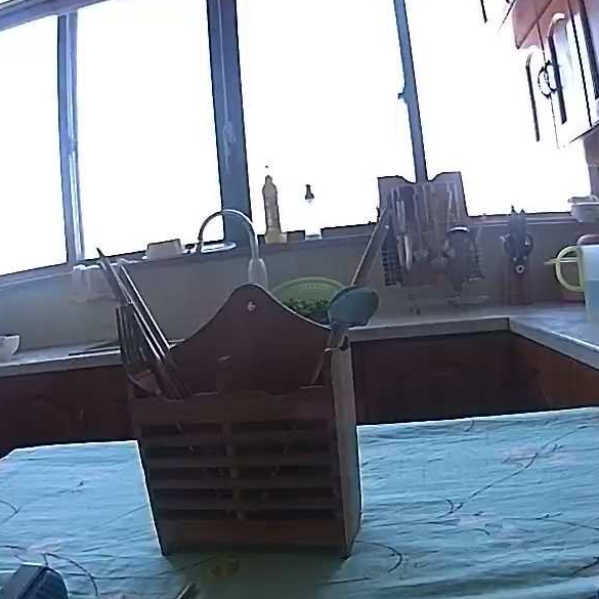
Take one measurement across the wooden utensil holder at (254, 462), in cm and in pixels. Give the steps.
Actual size ≈ 18.8 cm
Edges: (235, 292), (250, 548)
Size in pixels = √((250 - 235)² + (548 - 292)²) = 256 px
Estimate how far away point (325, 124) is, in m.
2.08
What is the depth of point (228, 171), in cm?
211.1
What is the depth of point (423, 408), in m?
1.52
